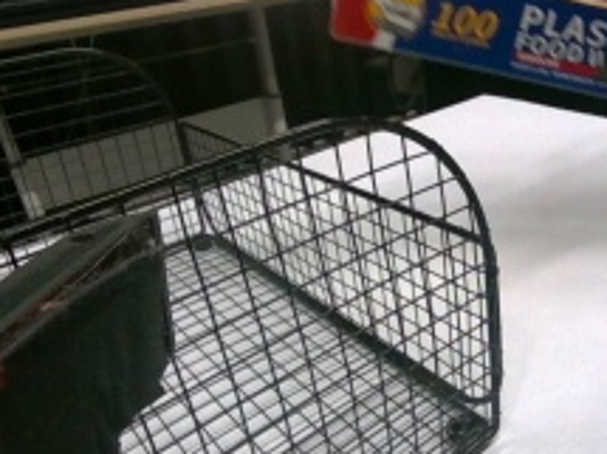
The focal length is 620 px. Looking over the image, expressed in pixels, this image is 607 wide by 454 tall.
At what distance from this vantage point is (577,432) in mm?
264

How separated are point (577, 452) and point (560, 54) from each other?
223 millimetres

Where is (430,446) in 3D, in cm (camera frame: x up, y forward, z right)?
(-10.0, 27.5, 5.8)

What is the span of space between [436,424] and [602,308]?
135 millimetres

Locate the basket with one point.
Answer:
(379, 201)

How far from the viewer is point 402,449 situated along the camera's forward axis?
27.7 cm

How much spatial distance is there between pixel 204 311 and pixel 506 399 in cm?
20.8

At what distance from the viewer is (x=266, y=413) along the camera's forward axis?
1.047 feet

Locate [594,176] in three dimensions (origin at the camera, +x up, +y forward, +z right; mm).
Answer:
(45, 512, 259)

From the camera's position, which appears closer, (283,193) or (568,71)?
(568,71)

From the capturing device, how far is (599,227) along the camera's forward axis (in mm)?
429

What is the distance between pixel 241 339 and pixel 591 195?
0.307 metres

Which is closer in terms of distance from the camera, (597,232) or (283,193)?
(597,232)

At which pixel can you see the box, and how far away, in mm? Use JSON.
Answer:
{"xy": [520, 26], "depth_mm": 342}

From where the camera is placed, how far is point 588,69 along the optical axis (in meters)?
0.340

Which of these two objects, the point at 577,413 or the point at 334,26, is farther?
the point at 334,26

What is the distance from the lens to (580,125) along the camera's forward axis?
63.9 cm

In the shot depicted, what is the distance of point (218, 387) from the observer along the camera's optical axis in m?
0.343

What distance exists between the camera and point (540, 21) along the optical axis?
1.107ft
